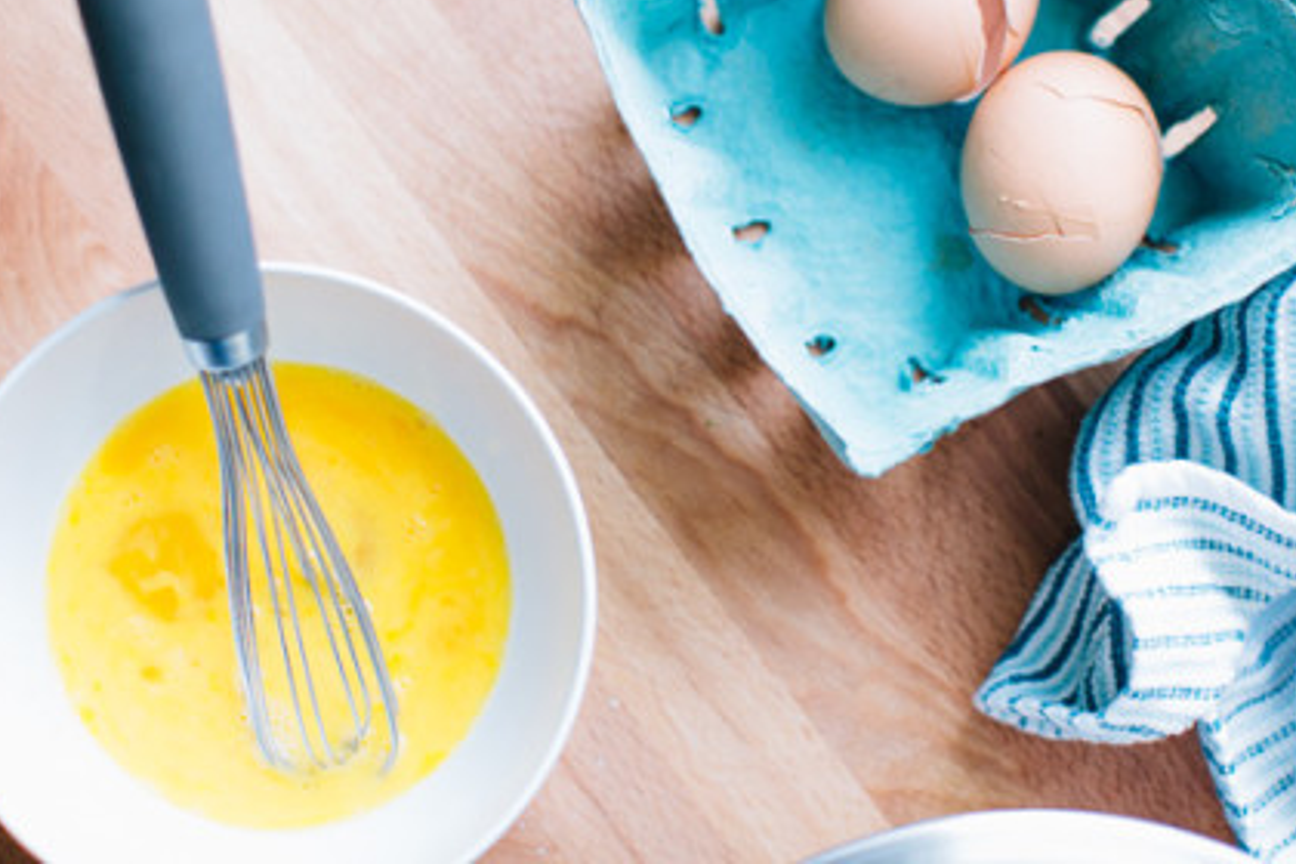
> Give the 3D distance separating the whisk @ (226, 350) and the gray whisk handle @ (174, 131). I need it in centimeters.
5.2
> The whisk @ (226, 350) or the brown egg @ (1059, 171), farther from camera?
brown egg
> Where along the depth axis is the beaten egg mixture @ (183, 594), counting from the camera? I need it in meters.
0.516
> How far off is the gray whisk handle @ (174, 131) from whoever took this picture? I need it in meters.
0.404
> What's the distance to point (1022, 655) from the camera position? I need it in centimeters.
53.9
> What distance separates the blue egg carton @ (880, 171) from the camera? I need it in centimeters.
54.6
